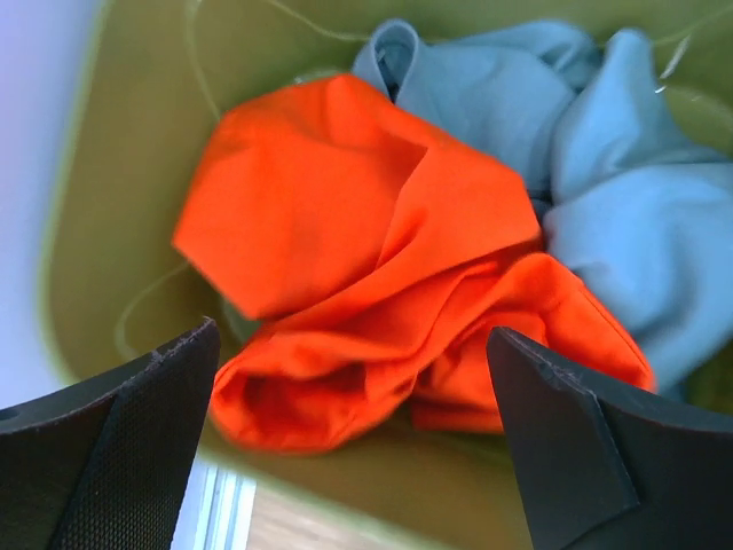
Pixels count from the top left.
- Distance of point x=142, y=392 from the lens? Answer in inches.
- ~3.8 in
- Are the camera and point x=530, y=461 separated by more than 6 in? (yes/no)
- no
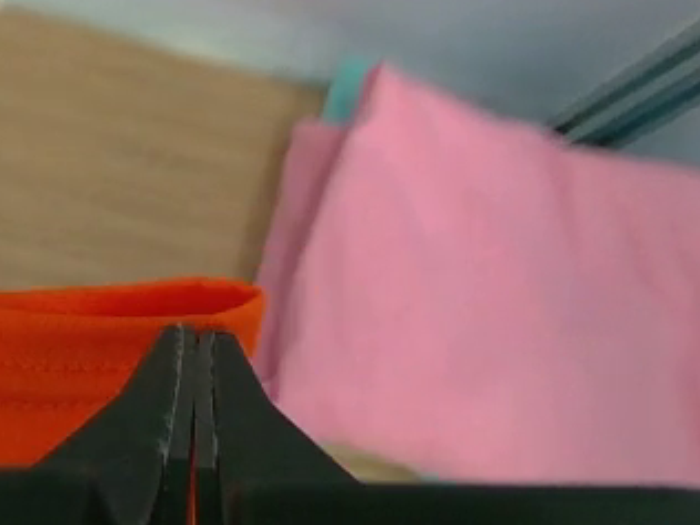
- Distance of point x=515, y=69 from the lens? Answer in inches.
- ~21.9 in
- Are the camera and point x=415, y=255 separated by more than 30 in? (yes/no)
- no
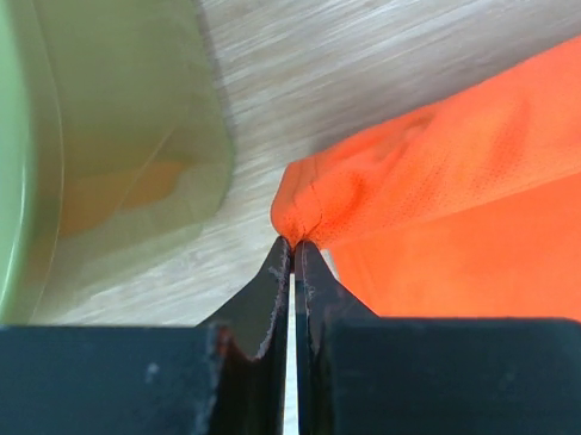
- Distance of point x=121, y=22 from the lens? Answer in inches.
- ~6.0 in
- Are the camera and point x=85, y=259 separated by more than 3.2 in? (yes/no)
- yes
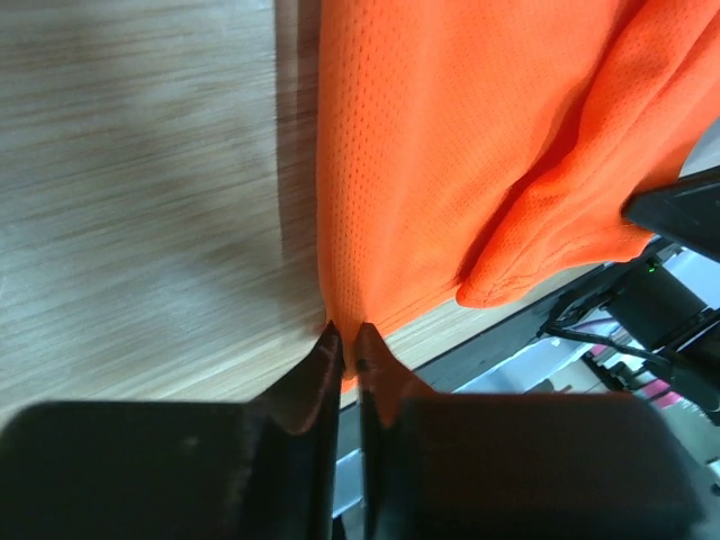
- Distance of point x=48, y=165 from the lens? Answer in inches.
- ~2.6 in
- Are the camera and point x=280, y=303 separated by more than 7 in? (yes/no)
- no
